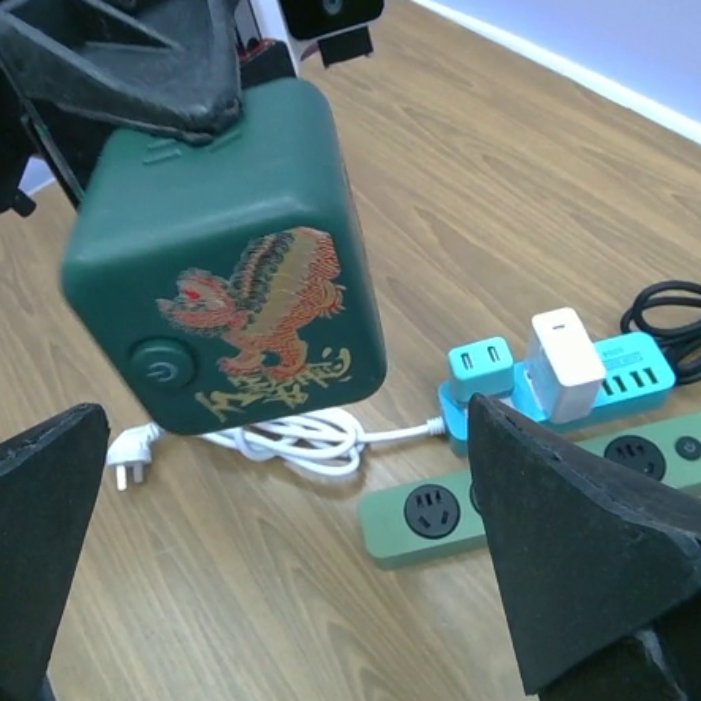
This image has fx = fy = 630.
Tell me: right or left, which direction moves the gripper away from the white adapter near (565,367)?
Left

To end up at the dark green cube adaptor, should the green power strip be nudged left or right?
Left

In the picture, does the path from the white adapter to the green power strip go down or up?
Down

